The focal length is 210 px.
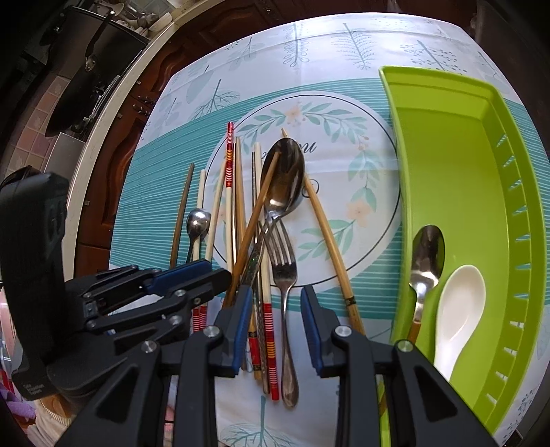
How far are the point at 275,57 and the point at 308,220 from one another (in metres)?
0.258

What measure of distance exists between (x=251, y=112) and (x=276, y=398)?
29.5cm

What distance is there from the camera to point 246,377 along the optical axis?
16.1 centimetres

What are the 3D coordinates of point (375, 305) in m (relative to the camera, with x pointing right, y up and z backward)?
(0.071, -0.048, -0.132)

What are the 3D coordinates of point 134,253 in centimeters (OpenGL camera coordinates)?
(-21.5, -2.5, -26.7)

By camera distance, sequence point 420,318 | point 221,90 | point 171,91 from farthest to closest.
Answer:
point 171,91 > point 221,90 > point 420,318

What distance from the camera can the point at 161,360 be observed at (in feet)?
0.209

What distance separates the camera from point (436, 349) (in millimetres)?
94

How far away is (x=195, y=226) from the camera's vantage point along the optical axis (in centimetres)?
20.1

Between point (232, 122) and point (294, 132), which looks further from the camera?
point (232, 122)

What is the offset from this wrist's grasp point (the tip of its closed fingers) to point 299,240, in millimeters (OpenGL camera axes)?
(18, 33, -36)

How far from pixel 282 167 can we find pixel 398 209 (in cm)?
9.5

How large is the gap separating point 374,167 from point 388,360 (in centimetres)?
13.9

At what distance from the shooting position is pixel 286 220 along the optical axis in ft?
0.565

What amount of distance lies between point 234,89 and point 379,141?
0.214 m

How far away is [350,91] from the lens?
168 mm

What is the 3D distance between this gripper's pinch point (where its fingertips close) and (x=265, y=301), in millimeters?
38

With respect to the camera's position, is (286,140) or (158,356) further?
(286,140)

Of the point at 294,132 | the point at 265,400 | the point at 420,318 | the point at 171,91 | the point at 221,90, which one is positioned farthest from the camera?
the point at 171,91

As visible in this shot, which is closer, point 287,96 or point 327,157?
point 327,157

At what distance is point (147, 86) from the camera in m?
0.415

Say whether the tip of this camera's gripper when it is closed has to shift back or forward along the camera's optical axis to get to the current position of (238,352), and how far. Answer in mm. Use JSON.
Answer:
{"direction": "back", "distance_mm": 56}

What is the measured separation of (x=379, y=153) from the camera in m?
0.148

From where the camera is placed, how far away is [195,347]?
0.222 ft

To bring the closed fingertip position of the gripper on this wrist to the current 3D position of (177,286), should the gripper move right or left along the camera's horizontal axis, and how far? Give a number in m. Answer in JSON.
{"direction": "left", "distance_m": 0.066}

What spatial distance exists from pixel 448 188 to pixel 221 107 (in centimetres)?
27.9

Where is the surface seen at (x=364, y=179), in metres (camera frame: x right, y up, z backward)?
(0.070, 0.045, -0.151)
